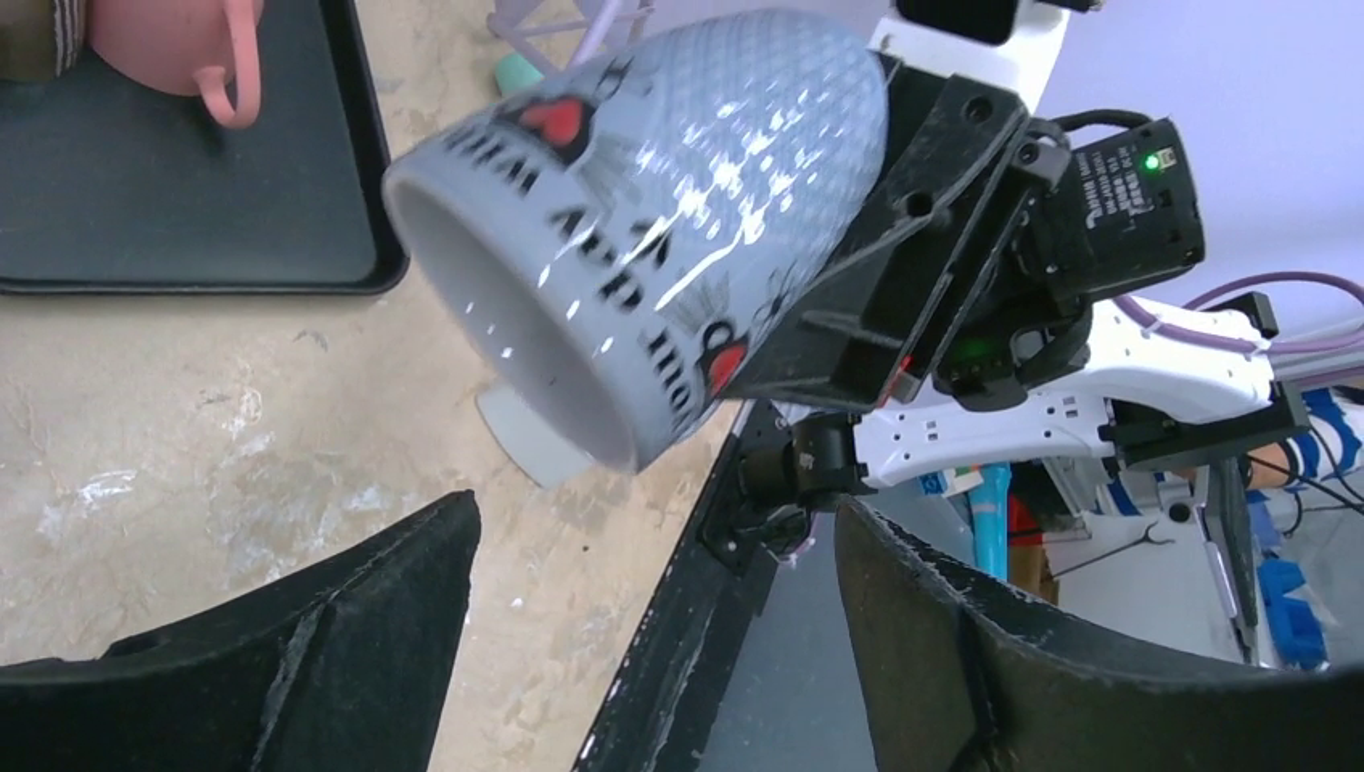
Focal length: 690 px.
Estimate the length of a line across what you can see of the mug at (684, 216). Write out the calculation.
Actual span ≈ 5.5 cm
Edges: (579, 67), (766, 331)
Apparent span = √((766 - 579)² + (331 - 67)²) = 324 px
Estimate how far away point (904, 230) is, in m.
0.186
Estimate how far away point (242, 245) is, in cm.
42.7
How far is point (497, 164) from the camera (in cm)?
10.0
